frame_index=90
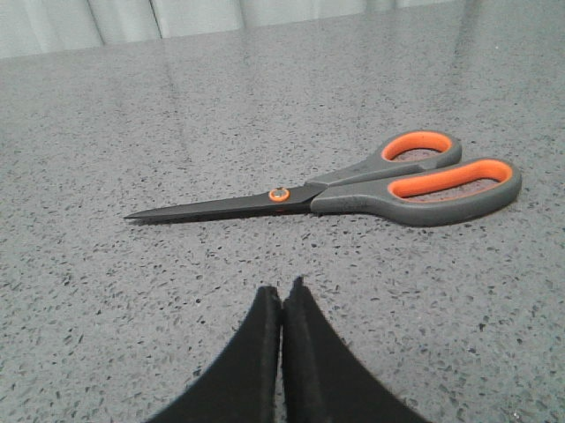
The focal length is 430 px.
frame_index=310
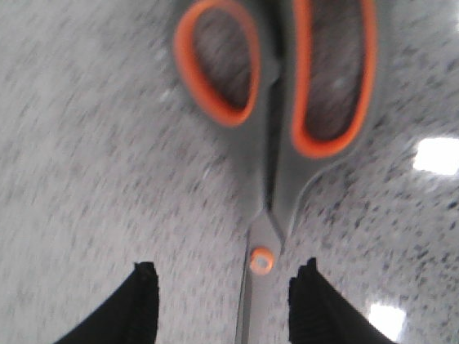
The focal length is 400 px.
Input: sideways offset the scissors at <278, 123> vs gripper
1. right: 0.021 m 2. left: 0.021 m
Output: 1. right: 0.021 m
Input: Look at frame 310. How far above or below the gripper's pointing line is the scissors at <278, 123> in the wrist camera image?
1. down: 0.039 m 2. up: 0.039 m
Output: 2. up: 0.039 m
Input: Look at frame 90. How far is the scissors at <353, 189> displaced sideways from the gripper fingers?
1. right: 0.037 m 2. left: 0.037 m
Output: 1. right: 0.037 m
